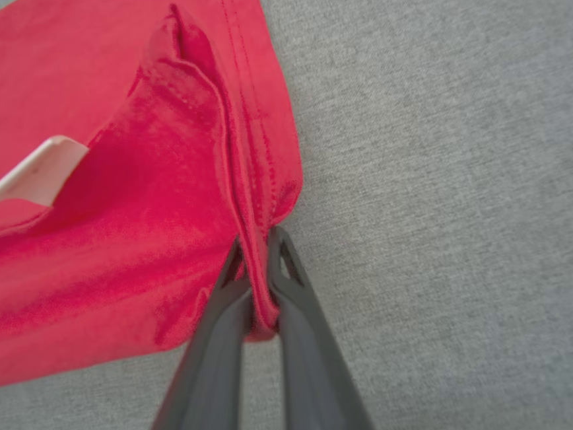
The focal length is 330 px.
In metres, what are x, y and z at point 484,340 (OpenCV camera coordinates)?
(0.066, 0.042, 0.117)

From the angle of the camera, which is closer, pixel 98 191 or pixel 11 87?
pixel 98 191

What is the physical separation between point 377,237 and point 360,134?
42 mm

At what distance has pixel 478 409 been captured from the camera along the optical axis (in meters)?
0.114

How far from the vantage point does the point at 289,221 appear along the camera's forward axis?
0.430 ft

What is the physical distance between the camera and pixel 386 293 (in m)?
0.123

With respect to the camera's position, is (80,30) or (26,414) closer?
(26,414)

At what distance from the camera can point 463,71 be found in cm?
13.5

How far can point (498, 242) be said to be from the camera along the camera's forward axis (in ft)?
0.400

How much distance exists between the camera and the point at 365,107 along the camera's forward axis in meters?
0.137

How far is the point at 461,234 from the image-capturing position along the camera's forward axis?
12.4 centimetres

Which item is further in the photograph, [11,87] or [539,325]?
[11,87]

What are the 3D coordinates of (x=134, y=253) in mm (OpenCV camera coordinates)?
(-63, 16, 130)

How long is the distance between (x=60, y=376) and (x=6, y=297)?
0.043 metres

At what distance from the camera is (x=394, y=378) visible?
0.387 ft

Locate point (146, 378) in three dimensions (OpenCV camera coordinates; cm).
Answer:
(-5.7, 6.7, 12.8)

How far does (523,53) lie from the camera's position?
0.134m

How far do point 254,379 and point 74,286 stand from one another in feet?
0.278

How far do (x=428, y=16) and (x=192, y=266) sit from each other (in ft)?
0.472

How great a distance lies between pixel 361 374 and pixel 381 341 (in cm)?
1.4

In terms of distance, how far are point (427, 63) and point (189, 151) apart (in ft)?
0.336
